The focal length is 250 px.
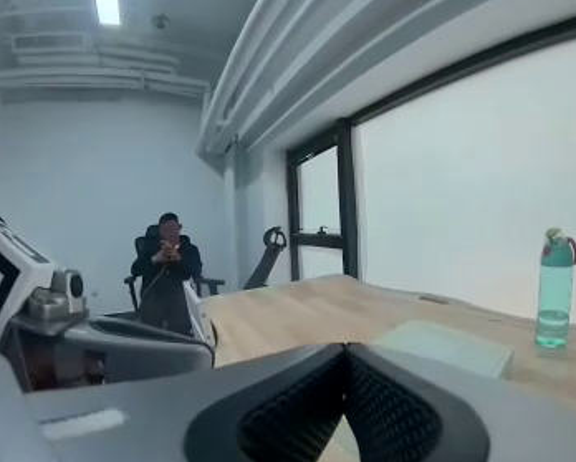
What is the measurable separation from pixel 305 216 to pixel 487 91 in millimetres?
1810

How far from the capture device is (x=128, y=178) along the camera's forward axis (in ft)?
8.634

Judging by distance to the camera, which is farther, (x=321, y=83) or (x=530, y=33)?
(x=321, y=83)

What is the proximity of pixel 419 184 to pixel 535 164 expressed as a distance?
593 mm

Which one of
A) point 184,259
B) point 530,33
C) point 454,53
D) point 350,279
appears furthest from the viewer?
point 184,259

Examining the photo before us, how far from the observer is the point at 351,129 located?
1630mm

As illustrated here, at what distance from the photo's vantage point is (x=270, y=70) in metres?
1.384

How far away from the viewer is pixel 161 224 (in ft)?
7.269

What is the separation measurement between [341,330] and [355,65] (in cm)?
124.6

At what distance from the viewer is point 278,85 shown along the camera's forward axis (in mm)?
1598

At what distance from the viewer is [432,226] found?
1.117 metres

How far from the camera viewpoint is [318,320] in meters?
0.779

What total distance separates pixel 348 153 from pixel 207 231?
80.12 inches

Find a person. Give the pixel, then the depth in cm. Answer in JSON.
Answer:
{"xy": [164, 252], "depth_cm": 204.5}

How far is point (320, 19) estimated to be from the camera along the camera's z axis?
0.916m

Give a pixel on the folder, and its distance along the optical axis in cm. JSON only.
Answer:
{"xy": [446, 343], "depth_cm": 38.6}

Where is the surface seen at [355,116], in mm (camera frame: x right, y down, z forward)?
(434, -785, 1551)

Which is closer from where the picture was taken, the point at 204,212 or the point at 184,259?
the point at 184,259

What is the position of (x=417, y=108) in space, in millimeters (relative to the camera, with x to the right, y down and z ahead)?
(678, -672, 1126)
